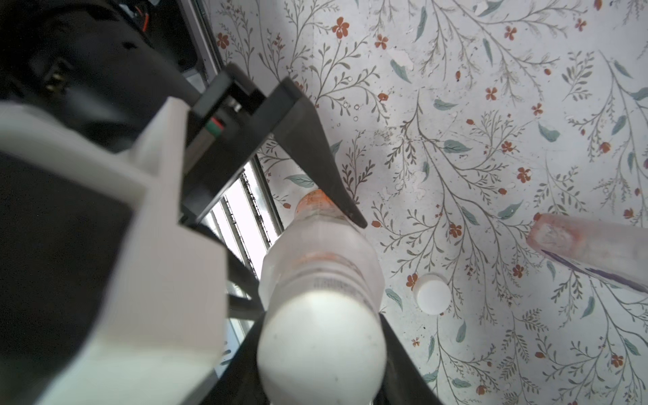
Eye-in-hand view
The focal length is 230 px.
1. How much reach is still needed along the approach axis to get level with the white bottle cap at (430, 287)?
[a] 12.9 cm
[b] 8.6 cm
[a] 12.9 cm
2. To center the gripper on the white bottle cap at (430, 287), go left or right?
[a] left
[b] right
[b] right
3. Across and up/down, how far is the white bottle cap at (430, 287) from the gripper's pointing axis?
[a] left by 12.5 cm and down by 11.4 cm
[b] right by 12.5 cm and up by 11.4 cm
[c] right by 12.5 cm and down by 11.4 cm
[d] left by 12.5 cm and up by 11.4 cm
[c] right by 12.5 cm and down by 11.4 cm
